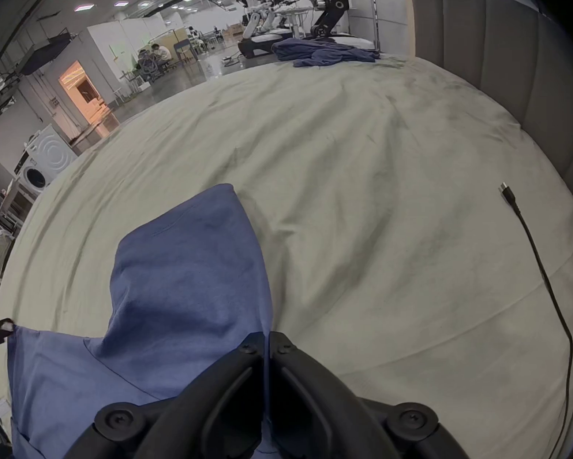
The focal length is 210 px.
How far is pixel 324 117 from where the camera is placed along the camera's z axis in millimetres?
258

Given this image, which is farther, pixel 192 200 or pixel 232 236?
pixel 192 200

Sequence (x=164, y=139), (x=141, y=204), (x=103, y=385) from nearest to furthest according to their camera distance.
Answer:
(x=103, y=385) → (x=141, y=204) → (x=164, y=139)

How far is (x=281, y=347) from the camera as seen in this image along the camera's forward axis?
8.3cm

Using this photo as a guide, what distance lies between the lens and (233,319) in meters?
0.12

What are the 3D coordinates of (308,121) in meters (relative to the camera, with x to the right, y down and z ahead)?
(0.031, -0.144, 0.255)

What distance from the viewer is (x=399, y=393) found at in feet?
0.29

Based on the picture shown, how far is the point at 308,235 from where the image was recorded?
158mm

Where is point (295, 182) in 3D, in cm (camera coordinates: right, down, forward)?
(0.9, -4.4, 19.2)

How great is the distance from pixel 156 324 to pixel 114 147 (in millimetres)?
559

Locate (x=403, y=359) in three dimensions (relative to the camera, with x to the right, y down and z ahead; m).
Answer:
(0.076, 0.078, 0.100)

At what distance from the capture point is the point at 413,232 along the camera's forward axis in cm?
14.6

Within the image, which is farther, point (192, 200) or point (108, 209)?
point (108, 209)

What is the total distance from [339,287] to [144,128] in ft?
1.86

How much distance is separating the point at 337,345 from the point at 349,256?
2.41 inches

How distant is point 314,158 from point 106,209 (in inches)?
12.12

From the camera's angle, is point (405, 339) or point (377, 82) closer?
point (405, 339)

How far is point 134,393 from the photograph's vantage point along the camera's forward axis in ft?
0.31

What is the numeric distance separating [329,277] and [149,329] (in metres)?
0.14

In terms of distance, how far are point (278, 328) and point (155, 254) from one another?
0.12 meters

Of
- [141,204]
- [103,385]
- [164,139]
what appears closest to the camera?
[103,385]

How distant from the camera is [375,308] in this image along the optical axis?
12.1 cm

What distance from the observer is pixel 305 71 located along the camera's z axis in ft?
1.38
